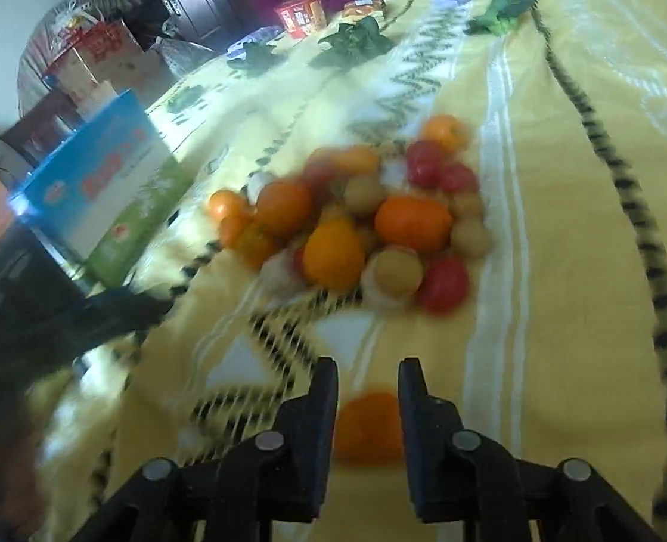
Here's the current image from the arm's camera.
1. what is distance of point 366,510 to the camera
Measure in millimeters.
About 127 millimeters.
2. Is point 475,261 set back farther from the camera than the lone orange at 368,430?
Yes.
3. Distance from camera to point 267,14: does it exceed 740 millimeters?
Yes.
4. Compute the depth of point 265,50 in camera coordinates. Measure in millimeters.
About 681 millimeters.
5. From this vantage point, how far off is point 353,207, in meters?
About 0.224 meters.
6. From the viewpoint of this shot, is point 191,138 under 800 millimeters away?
Yes.
